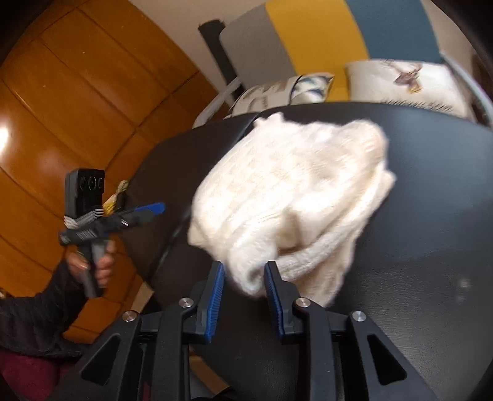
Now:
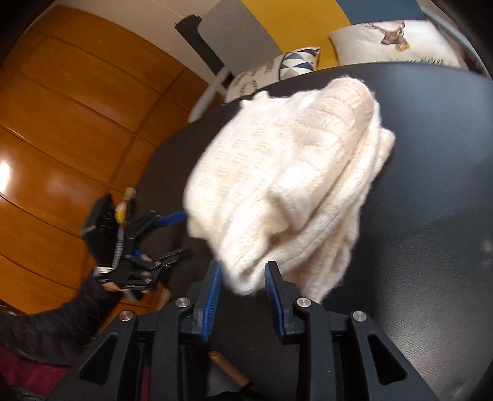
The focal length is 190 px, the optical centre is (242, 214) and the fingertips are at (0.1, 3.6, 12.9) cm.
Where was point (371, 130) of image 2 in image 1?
[377, 171]
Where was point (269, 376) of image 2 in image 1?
[251, 383]
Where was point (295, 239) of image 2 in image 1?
[303, 250]
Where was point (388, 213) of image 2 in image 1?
[377, 246]
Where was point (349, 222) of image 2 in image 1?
[344, 251]
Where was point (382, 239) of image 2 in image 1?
[370, 268]
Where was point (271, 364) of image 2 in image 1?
[254, 372]
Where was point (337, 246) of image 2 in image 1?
[333, 272]
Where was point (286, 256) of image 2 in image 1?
[293, 263]
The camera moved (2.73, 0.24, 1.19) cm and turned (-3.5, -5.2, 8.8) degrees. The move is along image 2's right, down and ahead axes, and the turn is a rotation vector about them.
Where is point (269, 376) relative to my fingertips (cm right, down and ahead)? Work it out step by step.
In image 1: (251, 383)
Lens distortion: too large to triangulate
Depth by eye ≈ 15.9 cm
Right of the camera ≈ 3.2 cm
Down from the camera ≈ 18.8 cm
From the fingertips = (right, down, depth) - fingertips = (3.2, 18.8, 15.9) - (0.1, 3.6, 12.9) = (3.1, 15.2, 3.0) cm
Between the fingers? no
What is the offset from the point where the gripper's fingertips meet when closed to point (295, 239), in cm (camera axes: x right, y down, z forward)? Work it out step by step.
In image 1: (303, 250)
Lens distortion: too large to triangulate
Depth by eye ≈ 13.5 cm
Right of the camera = (x - centre x) · depth / focal length = (295 - 242) · 13.5 / 190 = 3.8 cm
Down from the camera = (y - centre y) · depth / focal length = (239 - 214) · 13.5 / 190 = 1.8 cm
From the fingertips = (right, down, depth) - fingertips = (3.8, 1.8, 13.5) - (0.1, 3.6, 12.9) = (3.7, -1.8, 0.6) cm
Between the fingers? maybe
